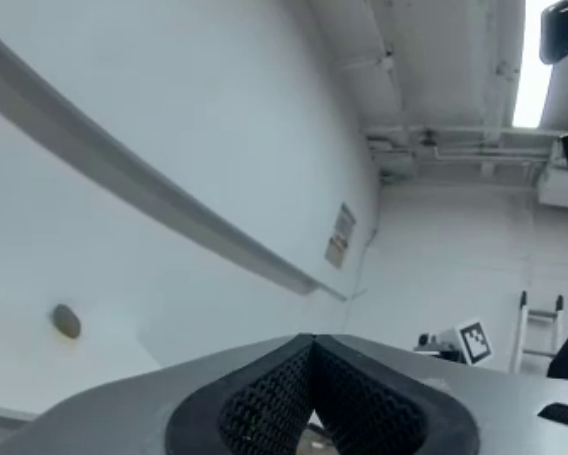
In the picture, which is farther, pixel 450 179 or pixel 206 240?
pixel 450 179

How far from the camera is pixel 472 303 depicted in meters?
2.258

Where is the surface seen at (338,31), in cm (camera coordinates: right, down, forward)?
(42.6, -162.7, 175.6)

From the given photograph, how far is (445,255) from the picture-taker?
8.570ft

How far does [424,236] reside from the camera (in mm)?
2823

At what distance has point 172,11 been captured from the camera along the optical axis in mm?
919

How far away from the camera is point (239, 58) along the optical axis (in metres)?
1.284

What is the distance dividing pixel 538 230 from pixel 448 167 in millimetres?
1371

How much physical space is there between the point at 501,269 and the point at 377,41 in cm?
260.7

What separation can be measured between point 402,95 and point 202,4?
2.072 meters

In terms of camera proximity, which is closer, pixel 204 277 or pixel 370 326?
pixel 204 277

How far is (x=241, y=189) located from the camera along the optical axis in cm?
146.3

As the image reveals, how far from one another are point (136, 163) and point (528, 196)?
3.829m

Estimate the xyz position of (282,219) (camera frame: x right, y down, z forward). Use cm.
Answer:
(-1.2, -5.3, 178.6)

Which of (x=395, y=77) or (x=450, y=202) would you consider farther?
(x=450, y=202)

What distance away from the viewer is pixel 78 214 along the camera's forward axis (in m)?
0.977

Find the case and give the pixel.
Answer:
[66,321]

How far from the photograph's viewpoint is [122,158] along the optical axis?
1.094 meters
